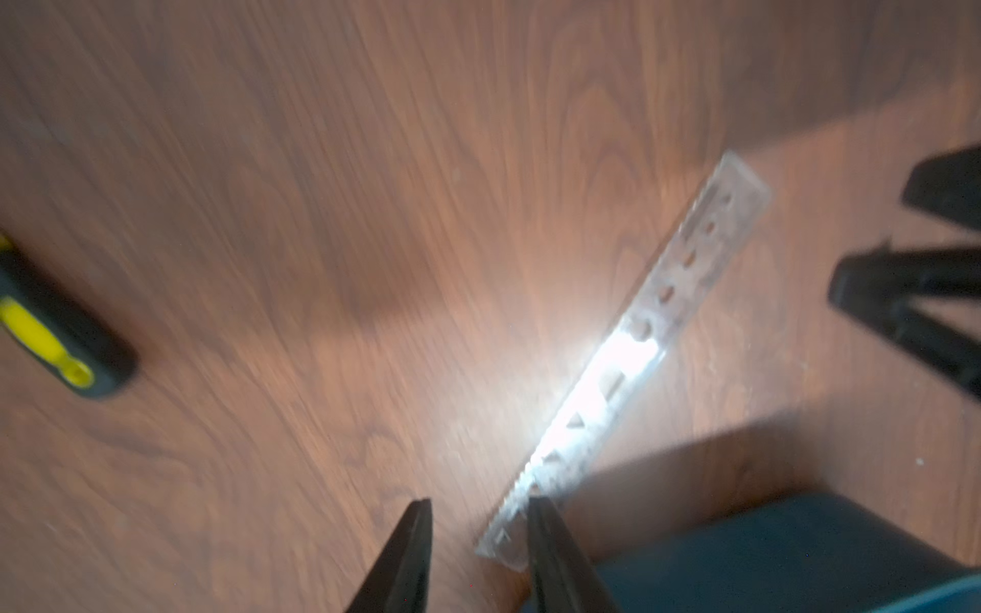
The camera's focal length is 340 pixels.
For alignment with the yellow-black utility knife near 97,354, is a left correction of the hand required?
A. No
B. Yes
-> B
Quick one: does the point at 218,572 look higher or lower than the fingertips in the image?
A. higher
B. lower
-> B
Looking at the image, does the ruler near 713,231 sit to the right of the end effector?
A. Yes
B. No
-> A
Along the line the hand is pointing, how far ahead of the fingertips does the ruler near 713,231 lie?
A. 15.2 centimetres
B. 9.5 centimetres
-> B
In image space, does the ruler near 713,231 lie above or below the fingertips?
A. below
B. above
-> B
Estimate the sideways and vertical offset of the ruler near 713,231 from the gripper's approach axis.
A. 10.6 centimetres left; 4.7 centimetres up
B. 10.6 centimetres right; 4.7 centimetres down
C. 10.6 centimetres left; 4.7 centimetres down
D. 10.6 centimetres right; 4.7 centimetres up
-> D
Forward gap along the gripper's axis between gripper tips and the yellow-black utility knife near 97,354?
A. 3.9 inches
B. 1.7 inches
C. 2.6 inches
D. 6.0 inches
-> B
